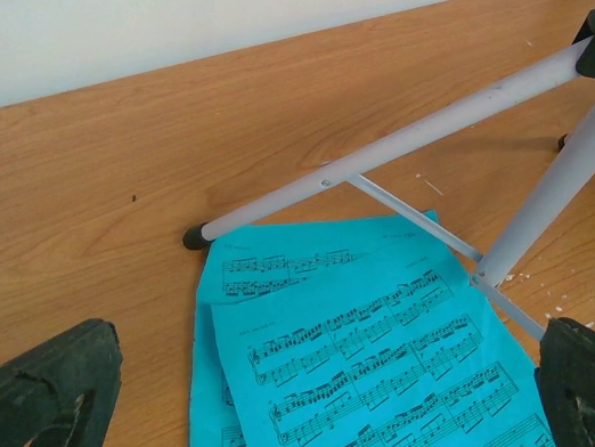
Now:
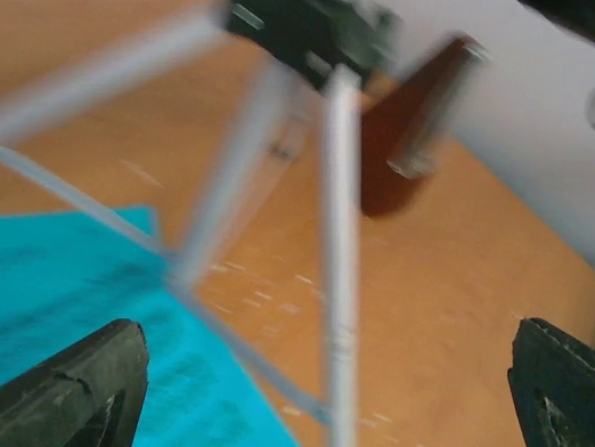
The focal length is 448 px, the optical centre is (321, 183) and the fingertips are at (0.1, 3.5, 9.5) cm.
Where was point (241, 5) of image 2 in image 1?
[594, 45]
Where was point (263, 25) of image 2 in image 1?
out of view
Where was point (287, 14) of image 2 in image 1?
out of view
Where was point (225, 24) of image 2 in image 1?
[574, 64]
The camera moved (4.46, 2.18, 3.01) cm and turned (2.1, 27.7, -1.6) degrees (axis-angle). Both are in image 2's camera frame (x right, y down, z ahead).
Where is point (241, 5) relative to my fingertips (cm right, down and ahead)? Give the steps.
Match in image 1: (594, 45)
Lens distortion: small
Without the rotation = (594, 45) rotated by (-2.1, -27.7, 1.6) degrees = (351, 85)
Parallax in x = 351 - 241 = 110 px
Pixels from centre = 351 - 321 = 30 px
Depth = (focal length * move right - pixels from centre * move ahead) / parallax = (448 * 4.46 - 30 * 3.01) / 110 = (1998.08 - 90.3) / 110 = 1907.78 / 110 = 17.3 cm
Right of the camera = (x - centre x) * depth / focal length = (241 - 321) * 17.3 / 448 = -3.1 cm
Down from the camera = (y - centre y) * depth / focal length = (5 - 183) * 17.3 / 448 = -6.9 cm
Offset = (right, down, depth) - fingertips = (-3.1, -6.9, 17.3) - (0.1, 3.5, 9.5) = (-3.2, -10.4, 7.8) cm
Between the fingers? no
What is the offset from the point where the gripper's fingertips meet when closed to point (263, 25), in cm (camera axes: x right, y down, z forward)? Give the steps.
Match in image 1: out of view, so can't triangulate
Depth ≈ 17.0 cm
Right of the camera = (x - centre x) * depth / focal length = (263 - 321) * 17.0 / 448 = -2.2 cm
Down from the camera = (y - centre y) * depth / focal length = (25 - 183) * 17.0 / 448 = -6.0 cm
Offset = (right, down, depth) - fingertips = (-2.2, -6.0, 17.0) - (0.1, 3.5, 9.5) = (-2.3, -9.5, 7.5) cm
Between the fingers? no
